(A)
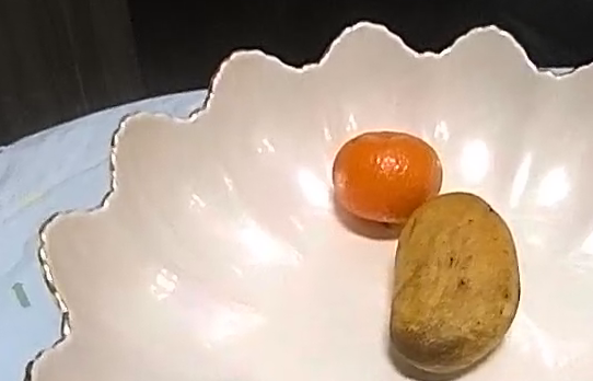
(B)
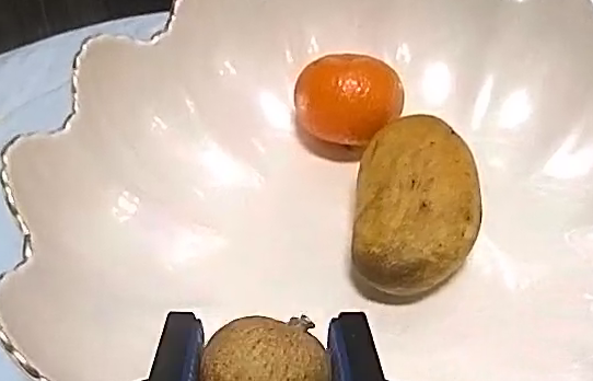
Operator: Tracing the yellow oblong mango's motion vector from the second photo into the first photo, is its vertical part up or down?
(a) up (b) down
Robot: b
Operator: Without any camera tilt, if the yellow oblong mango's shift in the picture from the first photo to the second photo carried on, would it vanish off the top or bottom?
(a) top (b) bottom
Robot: a
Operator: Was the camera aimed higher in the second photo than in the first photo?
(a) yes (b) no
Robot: b
